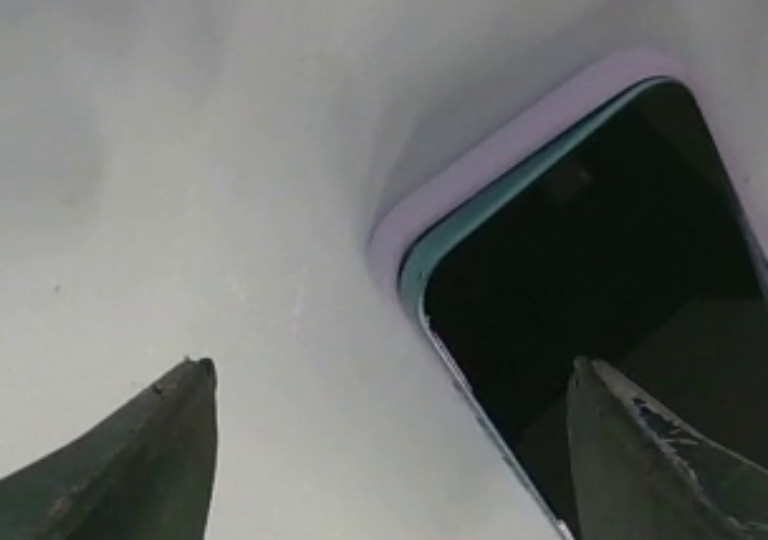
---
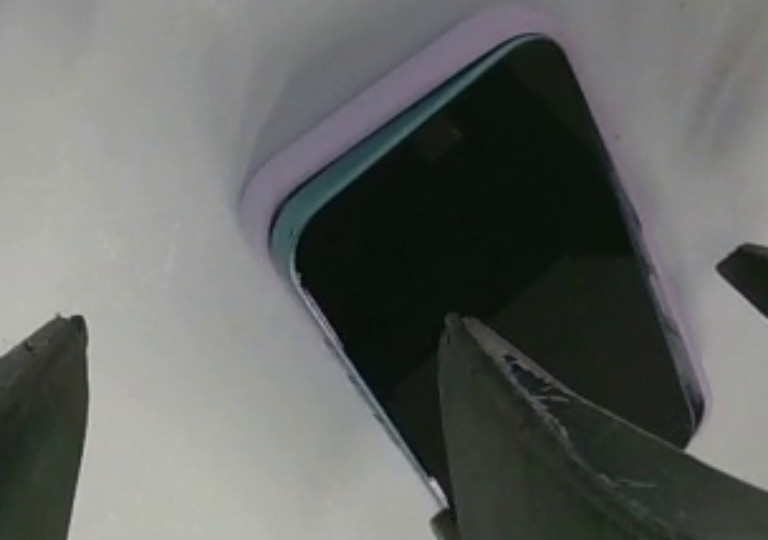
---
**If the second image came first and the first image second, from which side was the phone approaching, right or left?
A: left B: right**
A

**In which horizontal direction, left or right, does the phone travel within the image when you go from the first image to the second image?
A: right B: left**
B

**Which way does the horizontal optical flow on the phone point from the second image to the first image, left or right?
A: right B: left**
A

